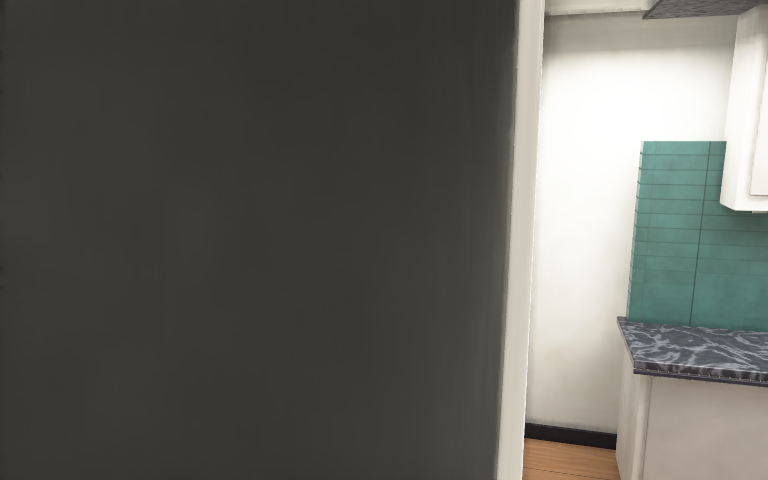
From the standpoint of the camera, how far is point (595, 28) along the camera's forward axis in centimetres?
314.9

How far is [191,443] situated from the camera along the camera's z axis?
0.576 feet

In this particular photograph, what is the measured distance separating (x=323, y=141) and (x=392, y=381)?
0.754 ft

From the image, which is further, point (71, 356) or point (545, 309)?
point (545, 309)

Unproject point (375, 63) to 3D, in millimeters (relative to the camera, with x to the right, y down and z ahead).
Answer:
(-5, -111, 350)

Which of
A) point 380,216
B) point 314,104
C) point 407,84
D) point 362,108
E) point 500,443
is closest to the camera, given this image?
point 500,443

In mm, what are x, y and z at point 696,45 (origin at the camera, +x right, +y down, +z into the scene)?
(1698, -1057, 3038)

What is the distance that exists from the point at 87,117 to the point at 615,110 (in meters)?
3.457

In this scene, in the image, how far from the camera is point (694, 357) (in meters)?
2.748

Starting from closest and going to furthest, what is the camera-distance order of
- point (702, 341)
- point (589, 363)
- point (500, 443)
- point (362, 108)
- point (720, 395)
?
point (500, 443), point (362, 108), point (720, 395), point (702, 341), point (589, 363)

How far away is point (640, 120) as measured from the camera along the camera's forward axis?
3.186 meters

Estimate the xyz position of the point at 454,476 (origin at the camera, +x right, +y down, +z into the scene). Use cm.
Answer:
(10.9, 36.4, 86.1)

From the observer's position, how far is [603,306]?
3.454 m

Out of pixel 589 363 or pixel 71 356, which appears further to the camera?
pixel 589 363

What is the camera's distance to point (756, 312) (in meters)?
3.050

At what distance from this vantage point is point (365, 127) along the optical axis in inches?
13.25

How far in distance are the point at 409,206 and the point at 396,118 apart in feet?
0.274

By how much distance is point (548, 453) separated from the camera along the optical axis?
11.617 ft

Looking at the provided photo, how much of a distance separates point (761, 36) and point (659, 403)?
180.8 centimetres

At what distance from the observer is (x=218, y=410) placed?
19.0 centimetres

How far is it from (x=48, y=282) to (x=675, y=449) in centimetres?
328.1

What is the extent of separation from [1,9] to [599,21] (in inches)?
137.62

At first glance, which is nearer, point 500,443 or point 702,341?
point 500,443
